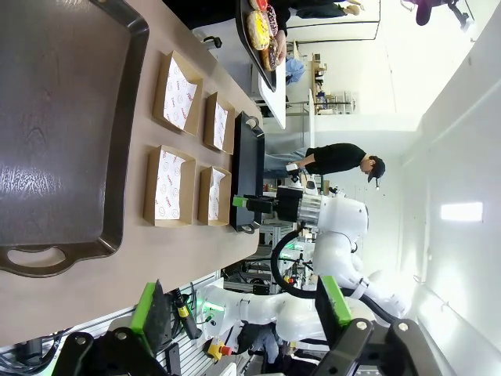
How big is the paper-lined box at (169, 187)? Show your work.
Real span ≈ 15.5 cm
Opposite edges: (166, 226), (173, 149)
Apparent span = √((173 − 166)² + (226 − 149)²) = 77 px
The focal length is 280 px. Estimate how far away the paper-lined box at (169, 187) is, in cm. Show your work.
Depth = focal length × real span ÷ apparent span = 280 × 15.5 ÷ 77 = 56.4 cm
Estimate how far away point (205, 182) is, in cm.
67.3
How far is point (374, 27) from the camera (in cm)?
453.7
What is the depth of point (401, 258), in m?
4.10
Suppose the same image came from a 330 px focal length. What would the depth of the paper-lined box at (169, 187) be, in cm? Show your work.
Depth = focal length × real span ÷ apparent span = 330 × 15.5 ÷ 77 = 66.4 cm
